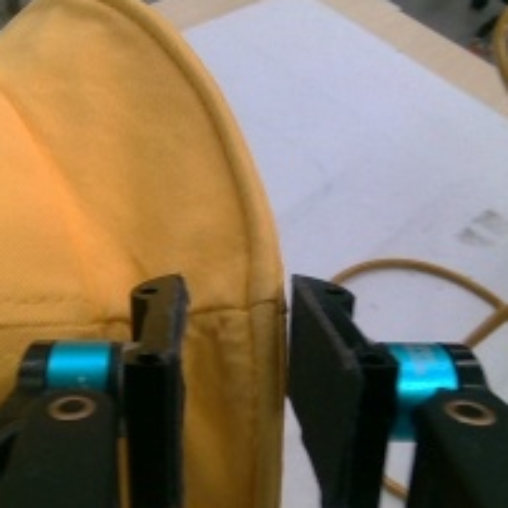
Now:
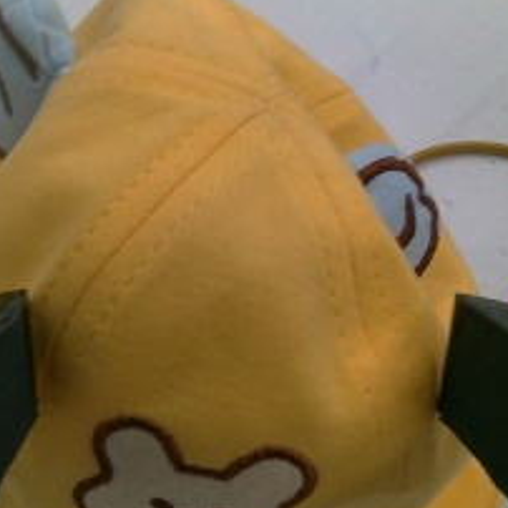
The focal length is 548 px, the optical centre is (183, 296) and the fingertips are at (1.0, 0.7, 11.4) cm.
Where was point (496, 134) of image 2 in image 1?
[417, 252]
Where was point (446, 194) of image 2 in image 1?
[373, 301]
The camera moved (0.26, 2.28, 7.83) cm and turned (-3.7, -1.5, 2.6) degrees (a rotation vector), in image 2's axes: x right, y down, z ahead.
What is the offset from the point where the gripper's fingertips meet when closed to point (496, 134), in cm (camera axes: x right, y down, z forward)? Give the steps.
Match in image 1: (417, 252)
Lens distortion: small
With the camera's turn undone = (417, 252) rotated by (3.7, 1.5, -2.6) degrees = (433, 204)
Parallax in y = 204 - 134 = 70 px
Pixels from centre = 204 - 296 = -92 px
Depth = (focal length * move down - pixels from centre * move ahead) / parallax = (548 * 2.28 - (-92) * 7.83) / 70 = (1249.44 - (-720.36)) / 70 = 1969.8 / 70 = 28.1 cm
Right of the camera ~ 16.2 cm
Down from the camera ~ -8.4 cm
From the fingertips = (right, down, depth) - fingertips = (16.2, -8.4, 28.1) - (1.0, 0.7, 11.4) = (15.2, -9.1, 16.7) cm
Would closing now pinch that exact spot? no
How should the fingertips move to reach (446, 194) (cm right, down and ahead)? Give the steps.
Match in image 1: (373, 301)
Lens distortion: small
With the camera's turn undone = (373, 301) rotated by (3.7, 1.5, -2.6) degrees = (389, 256)
Parallax in y = 256 - 194 = 62 px
Pixels from centre = 256 - 296 = -40 px
Depth = (focal length * move down - pixels from centre * move ahead) / parallax = (548 * 2.28 - (-40) * 7.83) / 62 = (1249.44 - (-313.2)) / 62 = 1562.64 / 62 = 25.2 cm
Right of the camera = (x - centre x) * depth / focal length = (446 - 183) * 25.2 / 548 = 12.1 cm
Down from the camera = (y - centre y) * depth / focal length = (194 - 296) * 25.2 / 548 = -4.7 cm
From the fingertips = (right, down, depth) - fingertips = (12.1, -4.7, 25.2) - (1.0, 0.7, 11.4) = (11.1, -5.4, 13.8) cm
Would closing now pinch that exact spot? no
